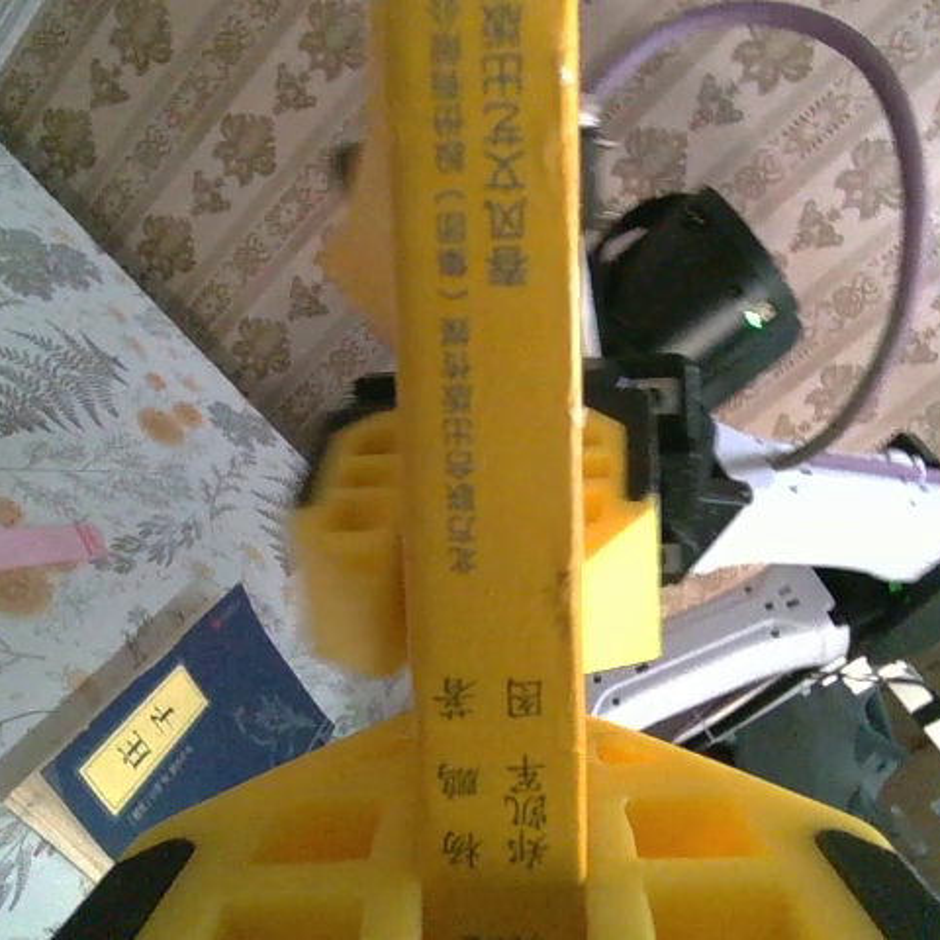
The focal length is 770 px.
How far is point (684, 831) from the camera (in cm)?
7.2
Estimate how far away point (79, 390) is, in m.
0.584
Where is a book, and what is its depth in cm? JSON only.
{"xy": [198, 705], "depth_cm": 45.2}
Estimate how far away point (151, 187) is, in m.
0.770
